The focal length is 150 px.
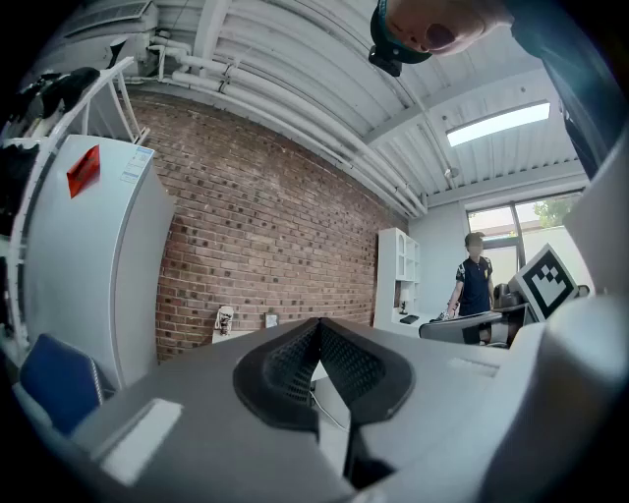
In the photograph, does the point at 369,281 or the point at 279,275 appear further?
the point at 369,281

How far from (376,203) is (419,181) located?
940mm

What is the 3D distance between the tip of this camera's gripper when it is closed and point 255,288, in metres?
1.023

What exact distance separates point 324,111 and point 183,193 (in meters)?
1.496

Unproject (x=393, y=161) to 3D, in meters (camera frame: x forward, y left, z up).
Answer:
(1.771, -1.098, 1.225)

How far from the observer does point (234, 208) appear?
0.963 m

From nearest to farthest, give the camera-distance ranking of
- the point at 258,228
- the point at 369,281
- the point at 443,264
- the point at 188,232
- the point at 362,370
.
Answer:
the point at 362,370 → the point at 188,232 → the point at 258,228 → the point at 369,281 → the point at 443,264

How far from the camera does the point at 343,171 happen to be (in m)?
1.700

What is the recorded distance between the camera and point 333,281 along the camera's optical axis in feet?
4.688

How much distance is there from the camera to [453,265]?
189.5 cm

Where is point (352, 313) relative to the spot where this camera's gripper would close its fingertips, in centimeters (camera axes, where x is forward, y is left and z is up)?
(143.4, -40.2, -67.1)

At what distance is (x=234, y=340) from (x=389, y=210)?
2662mm

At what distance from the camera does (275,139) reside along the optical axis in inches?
47.04

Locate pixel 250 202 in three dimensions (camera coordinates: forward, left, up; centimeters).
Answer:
(103.3, 48.6, 34.3)

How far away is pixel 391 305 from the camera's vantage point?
1539 millimetres

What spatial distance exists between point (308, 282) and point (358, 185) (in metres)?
1.421

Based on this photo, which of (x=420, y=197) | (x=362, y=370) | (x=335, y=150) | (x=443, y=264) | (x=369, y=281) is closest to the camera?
(x=362, y=370)

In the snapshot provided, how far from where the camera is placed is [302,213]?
129.3cm

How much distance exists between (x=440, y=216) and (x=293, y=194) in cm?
262.8

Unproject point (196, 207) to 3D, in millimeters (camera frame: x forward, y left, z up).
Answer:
(811, 788, 271)

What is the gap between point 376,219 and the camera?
2.003 m

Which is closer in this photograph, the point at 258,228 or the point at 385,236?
the point at 258,228

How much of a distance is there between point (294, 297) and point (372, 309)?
1161mm

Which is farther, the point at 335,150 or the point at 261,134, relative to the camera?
the point at 335,150

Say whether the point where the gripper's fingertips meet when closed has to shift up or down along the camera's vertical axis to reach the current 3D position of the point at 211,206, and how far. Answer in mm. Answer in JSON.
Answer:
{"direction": "up", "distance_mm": 339}

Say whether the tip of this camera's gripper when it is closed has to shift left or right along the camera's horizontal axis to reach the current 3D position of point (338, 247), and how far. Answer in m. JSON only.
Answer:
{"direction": "right", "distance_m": 0.231}

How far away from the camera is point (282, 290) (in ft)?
3.681
